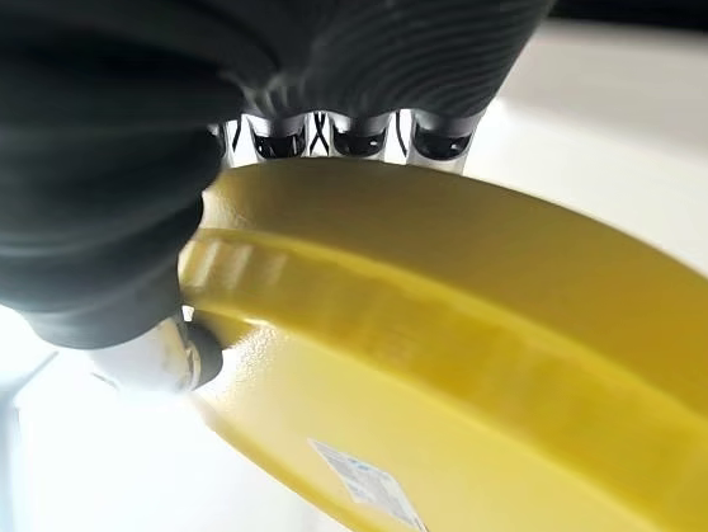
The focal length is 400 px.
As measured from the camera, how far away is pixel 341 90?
0.273 feet

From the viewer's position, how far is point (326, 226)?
9.2 centimetres

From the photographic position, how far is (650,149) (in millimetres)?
237

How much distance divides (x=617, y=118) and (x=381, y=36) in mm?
228

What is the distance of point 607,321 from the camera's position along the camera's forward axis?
0.08 m

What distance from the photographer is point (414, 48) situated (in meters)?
0.07

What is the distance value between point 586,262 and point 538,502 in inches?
4.68

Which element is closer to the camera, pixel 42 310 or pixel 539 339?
pixel 42 310

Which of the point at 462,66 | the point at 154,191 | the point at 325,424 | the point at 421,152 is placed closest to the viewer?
the point at 154,191

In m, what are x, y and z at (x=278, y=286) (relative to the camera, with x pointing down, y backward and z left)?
(0.005, -0.091, 0.017)

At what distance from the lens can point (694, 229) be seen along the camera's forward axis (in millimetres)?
235

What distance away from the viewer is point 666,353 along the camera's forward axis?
80 mm

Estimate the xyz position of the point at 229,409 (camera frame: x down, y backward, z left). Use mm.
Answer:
(80, -212, 69)

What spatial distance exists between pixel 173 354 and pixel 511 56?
0.330ft

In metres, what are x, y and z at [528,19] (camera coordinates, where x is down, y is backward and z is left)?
(-0.042, -0.073, -0.029)

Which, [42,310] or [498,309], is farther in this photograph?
[498,309]

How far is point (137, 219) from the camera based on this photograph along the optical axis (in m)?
0.06

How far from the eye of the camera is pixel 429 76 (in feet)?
0.27

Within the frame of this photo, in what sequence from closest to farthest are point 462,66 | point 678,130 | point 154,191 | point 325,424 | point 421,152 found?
1. point 154,191
2. point 462,66
3. point 421,152
4. point 325,424
5. point 678,130

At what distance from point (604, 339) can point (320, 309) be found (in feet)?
0.18

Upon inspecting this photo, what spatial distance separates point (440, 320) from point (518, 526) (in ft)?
0.50

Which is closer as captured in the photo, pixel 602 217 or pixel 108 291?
pixel 108 291

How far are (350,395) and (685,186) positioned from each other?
0.21m
